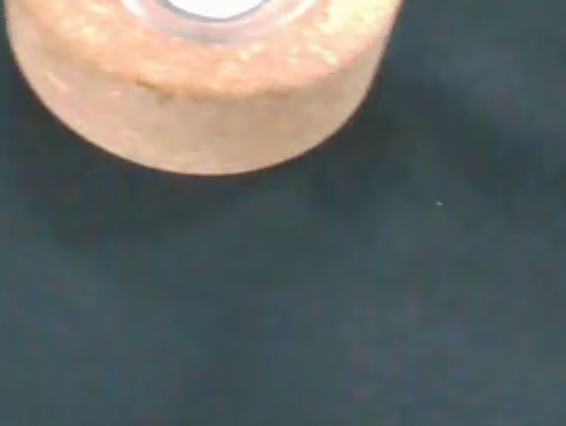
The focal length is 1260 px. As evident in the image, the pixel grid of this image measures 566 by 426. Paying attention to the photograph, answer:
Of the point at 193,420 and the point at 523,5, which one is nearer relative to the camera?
the point at 193,420

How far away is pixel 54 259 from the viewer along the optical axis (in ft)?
0.797

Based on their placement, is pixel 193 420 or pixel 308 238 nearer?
pixel 193 420

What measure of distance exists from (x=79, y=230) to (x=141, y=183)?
0.63 inches

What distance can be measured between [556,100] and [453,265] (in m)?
0.051

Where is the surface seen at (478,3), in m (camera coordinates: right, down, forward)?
(0.045, -0.049, 0.289)

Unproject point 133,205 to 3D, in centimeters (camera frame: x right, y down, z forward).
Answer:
(-2.9, -0.1, 25.1)

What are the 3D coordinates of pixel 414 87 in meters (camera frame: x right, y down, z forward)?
(0.029, -0.028, 0.275)

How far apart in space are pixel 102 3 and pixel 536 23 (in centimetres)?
10.7

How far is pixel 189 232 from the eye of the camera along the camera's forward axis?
0.819 feet

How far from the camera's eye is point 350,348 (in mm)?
244

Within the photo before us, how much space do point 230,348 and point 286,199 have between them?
0.035 metres

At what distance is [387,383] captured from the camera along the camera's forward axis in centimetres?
24.2

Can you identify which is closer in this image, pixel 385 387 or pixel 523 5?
pixel 385 387

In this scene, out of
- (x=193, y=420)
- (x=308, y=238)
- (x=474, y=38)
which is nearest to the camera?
(x=193, y=420)

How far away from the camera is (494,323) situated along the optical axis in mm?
251

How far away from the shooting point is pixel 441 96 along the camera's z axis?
275mm

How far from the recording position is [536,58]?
28.4 cm

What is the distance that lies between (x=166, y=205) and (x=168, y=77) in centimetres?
3.1

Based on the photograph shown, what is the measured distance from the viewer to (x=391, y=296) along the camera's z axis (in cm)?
25.0

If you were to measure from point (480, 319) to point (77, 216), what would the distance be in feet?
0.269

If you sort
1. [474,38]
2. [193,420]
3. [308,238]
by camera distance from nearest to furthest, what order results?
[193,420] < [308,238] < [474,38]

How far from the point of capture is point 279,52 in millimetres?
237
